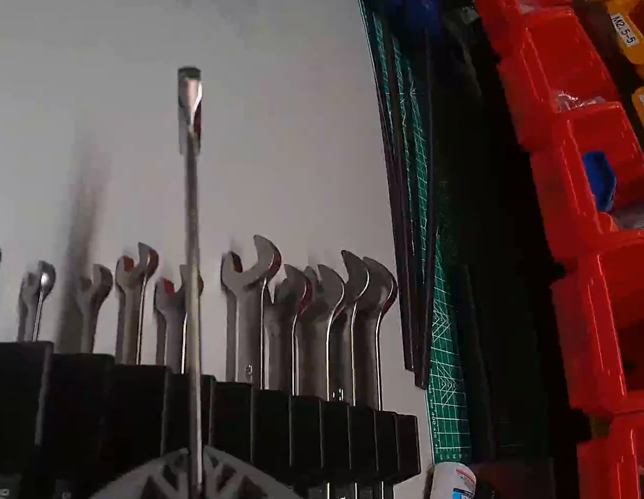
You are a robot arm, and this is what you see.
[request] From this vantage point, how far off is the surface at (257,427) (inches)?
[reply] Roughly 6.5 inches.
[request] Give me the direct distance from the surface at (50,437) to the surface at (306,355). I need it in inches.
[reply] Roughly 5.2 inches.
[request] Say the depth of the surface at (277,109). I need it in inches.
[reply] Roughly 12.2 inches.
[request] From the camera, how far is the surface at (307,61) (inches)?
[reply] Roughly 14.2 inches.
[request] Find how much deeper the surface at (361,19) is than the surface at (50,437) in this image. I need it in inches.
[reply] Roughly 13.9 inches.
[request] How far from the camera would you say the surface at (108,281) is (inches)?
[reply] Roughly 6.4 inches.
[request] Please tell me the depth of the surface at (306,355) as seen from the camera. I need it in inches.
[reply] Roughly 9.1 inches.
